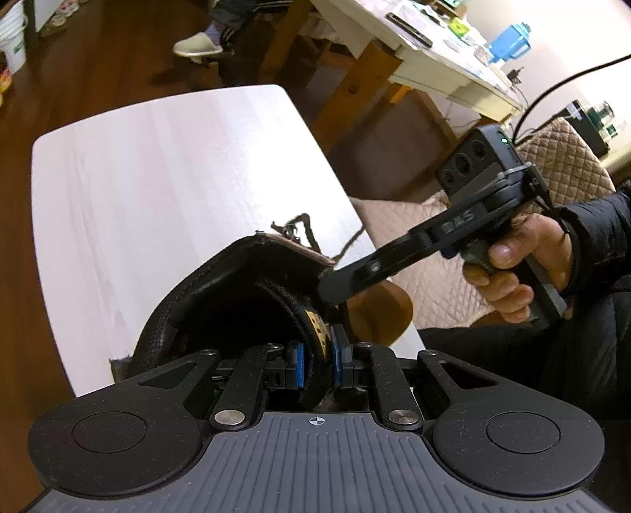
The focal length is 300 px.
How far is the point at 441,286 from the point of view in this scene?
2.455 feet

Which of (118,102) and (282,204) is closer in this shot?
(282,204)

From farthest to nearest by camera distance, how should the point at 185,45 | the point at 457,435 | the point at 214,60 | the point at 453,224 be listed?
the point at 214,60
the point at 185,45
the point at 453,224
the point at 457,435

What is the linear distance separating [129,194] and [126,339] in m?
0.156

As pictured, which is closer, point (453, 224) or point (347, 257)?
point (453, 224)

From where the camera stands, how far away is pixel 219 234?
30.5 cm

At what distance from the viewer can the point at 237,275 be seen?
0.411ft

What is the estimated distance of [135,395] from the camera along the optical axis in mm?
62

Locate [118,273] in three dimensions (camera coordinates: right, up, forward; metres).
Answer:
(-0.199, -0.011, 0.247)

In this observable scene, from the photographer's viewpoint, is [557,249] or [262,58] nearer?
[557,249]

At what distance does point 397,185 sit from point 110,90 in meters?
1.476

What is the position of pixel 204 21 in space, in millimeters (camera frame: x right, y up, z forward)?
(-702, 1494, 1276)

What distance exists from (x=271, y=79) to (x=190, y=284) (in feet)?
4.798

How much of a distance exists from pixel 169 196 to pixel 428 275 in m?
0.649

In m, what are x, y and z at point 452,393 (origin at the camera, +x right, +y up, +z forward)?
(0.035, -0.034, 0.064)

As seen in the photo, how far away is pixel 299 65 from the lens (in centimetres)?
143.6

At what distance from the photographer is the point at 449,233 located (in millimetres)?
177

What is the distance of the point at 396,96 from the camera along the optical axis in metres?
1.686

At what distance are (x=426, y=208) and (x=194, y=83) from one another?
44.83 inches

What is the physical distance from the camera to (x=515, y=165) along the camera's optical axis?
0.198m

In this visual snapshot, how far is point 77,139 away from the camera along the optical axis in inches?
10.10

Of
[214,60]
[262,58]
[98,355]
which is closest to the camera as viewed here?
[98,355]

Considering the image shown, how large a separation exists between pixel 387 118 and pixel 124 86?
4.854 feet
